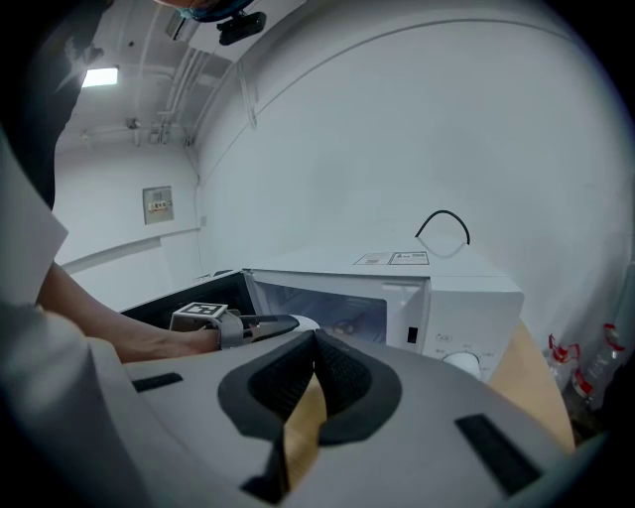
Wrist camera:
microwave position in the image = (437, 299)
